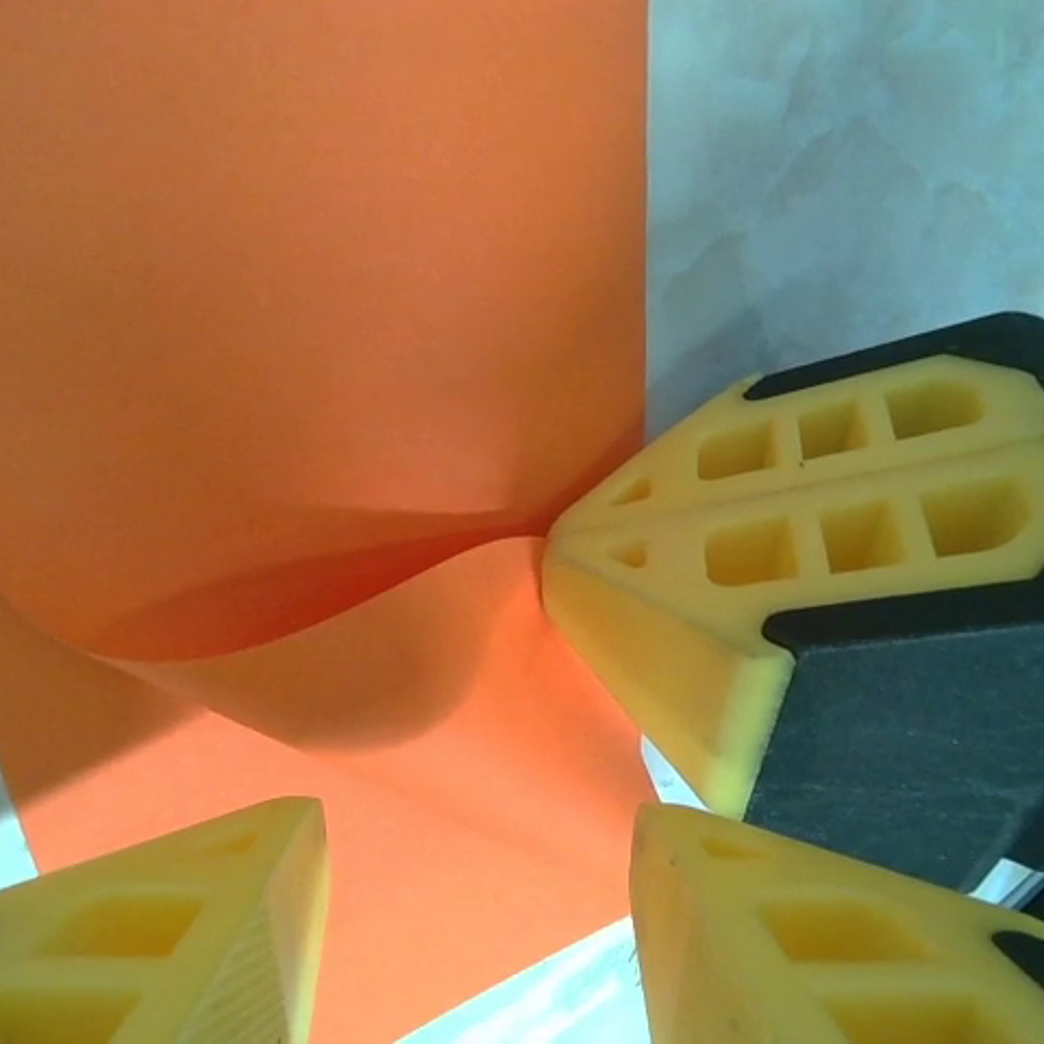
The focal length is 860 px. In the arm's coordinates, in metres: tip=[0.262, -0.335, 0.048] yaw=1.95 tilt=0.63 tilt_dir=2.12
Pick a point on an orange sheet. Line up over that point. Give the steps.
Orange sheet: pixel (240, 305)
Going straight down, the gripper lands at: (357, 720)
Error right in the picture ≈ -0.009 m
Error up in the picture ≈ 0.055 m
Picture right, in the arm's axes = (cos(yaw), sin(yaw)) = (cos(1.95), sin(1.95)) = (-0.370, 0.929)
Picture up, in the arm's axes = (-sin(yaw), cos(yaw)) = (-0.929, -0.370)
Move = error right · picture right + error up · picture up = -0.009 · (-0.370, 0.929) + 0.055 · (-0.929, -0.370) = (-0.048, -0.029) m
New position = tip + move = (0.262, -0.335) + (-0.048, -0.029) = (0.214, -0.364) m
Distance to move = √((-0.048)² + (-0.029)²) = 0.056 m
Lined up before the move (within 0.02 m)? 0.056 ≥ 0.02, so no
